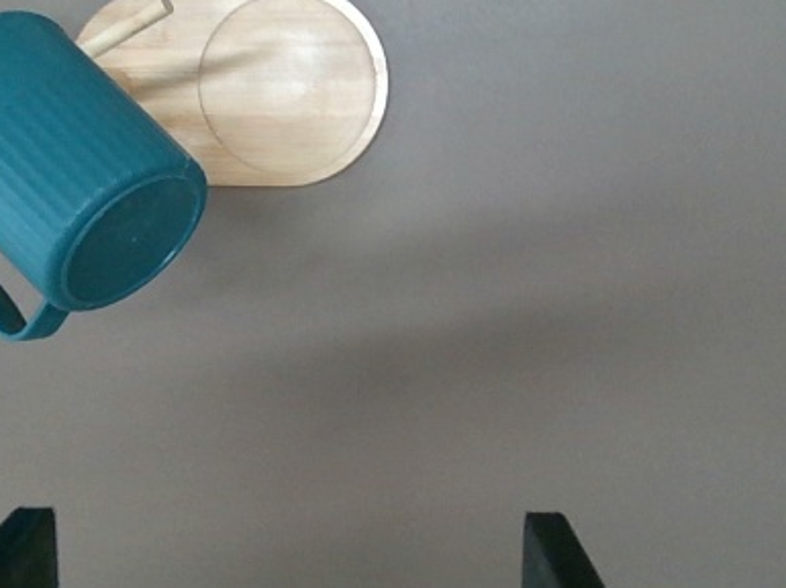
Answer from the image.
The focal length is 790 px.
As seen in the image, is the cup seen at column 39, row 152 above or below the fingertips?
Above
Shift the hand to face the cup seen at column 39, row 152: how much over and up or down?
Left: 9.8 centimeters / up: 7.8 centimeters
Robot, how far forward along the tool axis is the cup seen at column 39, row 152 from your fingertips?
About 12.4 centimeters
